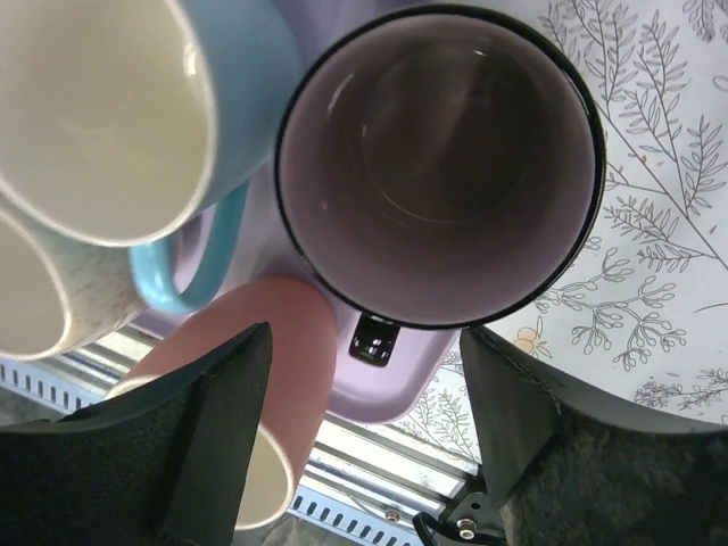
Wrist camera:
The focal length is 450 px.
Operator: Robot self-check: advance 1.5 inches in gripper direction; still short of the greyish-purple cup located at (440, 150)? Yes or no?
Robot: Yes.
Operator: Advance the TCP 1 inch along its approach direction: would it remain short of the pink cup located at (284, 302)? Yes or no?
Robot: Yes.
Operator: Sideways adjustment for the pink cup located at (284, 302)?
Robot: Probably 1.6 inches left.
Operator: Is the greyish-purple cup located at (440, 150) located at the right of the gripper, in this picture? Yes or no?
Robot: Yes.
